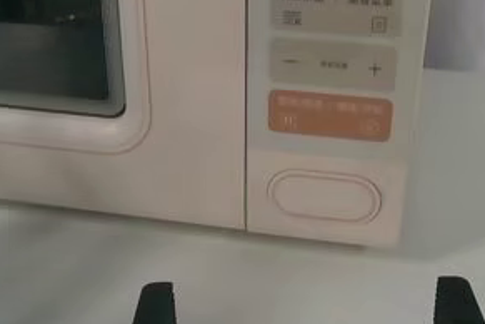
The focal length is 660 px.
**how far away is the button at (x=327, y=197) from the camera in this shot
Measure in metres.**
Approximately 0.331 m.

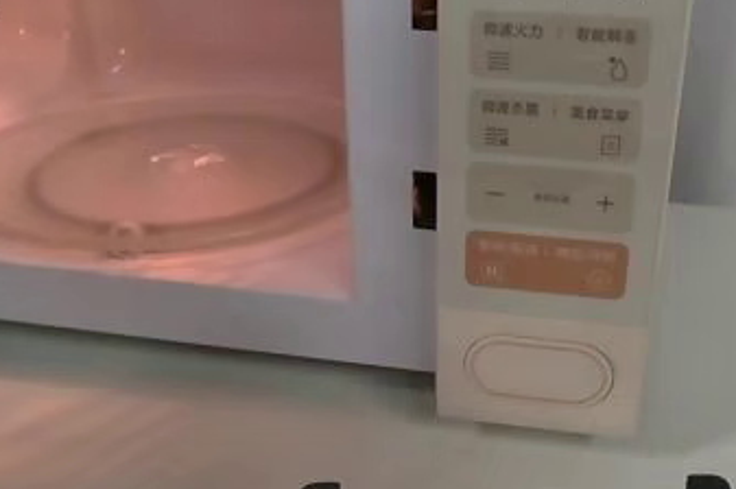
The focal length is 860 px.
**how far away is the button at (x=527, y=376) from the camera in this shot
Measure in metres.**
Approximately 0.333 m.

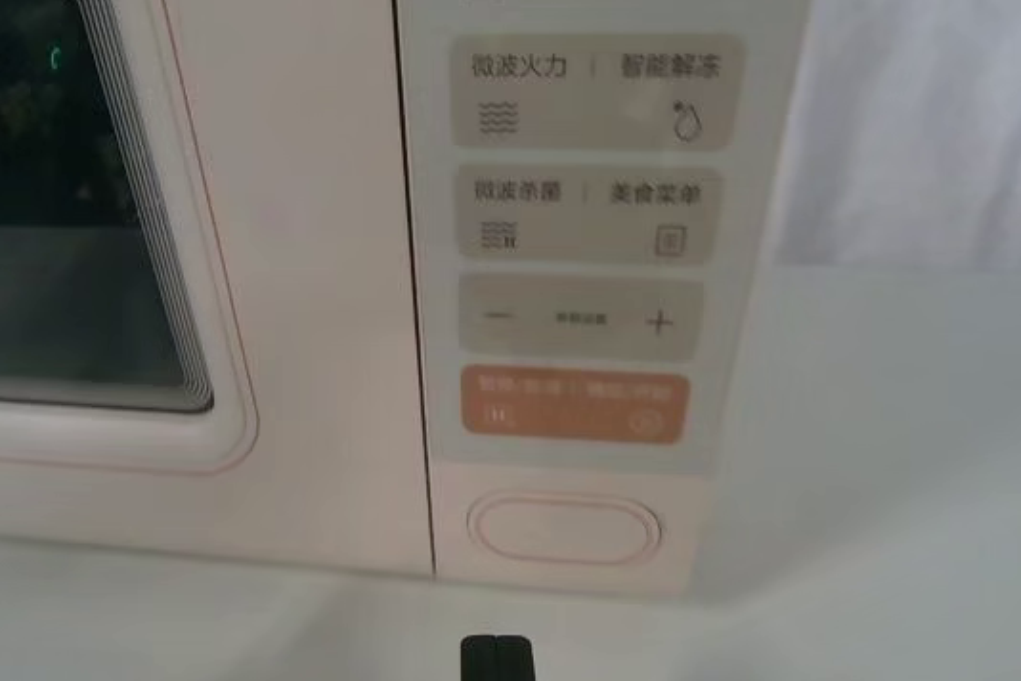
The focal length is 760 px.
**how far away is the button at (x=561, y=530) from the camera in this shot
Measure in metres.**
Approximately 0.225 m.

